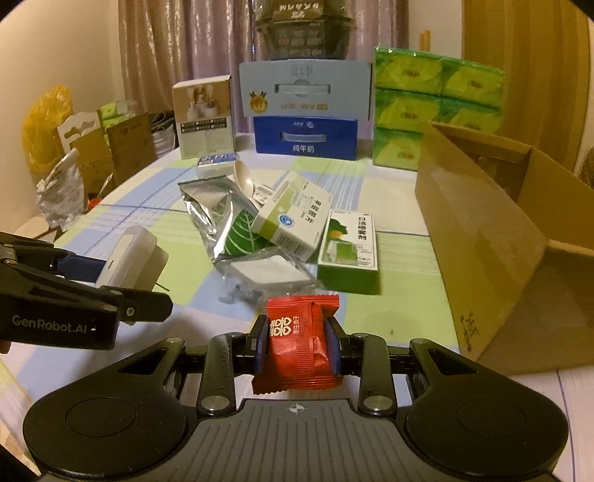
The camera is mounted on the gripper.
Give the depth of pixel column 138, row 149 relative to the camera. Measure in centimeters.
118.9 centimeters

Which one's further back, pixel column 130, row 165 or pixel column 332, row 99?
pixel column 130, row 165

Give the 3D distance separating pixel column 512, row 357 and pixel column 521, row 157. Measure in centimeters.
37.4 centimeters

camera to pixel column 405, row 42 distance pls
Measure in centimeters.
104.9 centimeters

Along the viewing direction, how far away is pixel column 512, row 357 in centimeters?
15.5 centimeters

